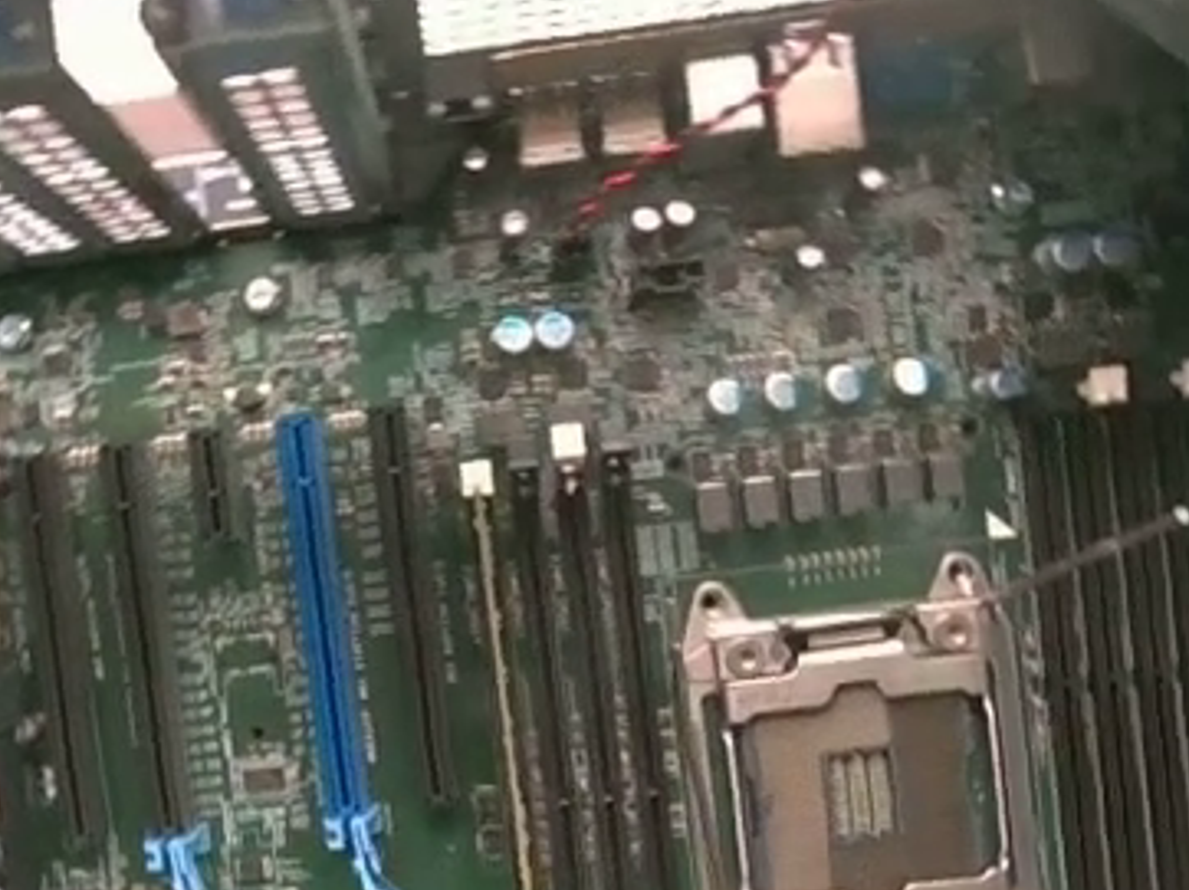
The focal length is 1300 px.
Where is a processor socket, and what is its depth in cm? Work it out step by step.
Position in the image: (865, 809)
Endpoints: (694, 809), (1027, 772)
Apparent size = sqrt((1027 - 694)**2 + (809 - 772)**2) = 335 px
Physical size ~ 7.6 cm
Distance = focal length * physical size / apparent size = 1300 * 7.6 / 335 = 29.5 cm
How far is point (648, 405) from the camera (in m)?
0.294
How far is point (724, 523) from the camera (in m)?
0.287
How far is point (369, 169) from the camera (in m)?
0.262
